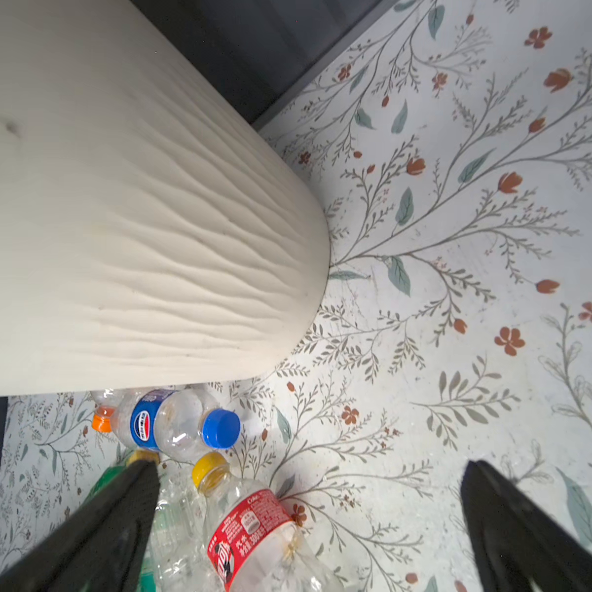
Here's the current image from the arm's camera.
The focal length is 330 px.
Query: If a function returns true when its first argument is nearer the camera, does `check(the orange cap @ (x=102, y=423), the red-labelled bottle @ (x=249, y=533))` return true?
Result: no
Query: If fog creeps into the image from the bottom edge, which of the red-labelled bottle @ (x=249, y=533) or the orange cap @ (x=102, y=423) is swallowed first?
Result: the red-labelled bottle
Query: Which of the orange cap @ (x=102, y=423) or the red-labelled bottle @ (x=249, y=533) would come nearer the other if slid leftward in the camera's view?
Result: the red-labelled bottle
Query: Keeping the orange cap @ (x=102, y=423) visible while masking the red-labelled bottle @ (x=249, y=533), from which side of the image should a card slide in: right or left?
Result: right
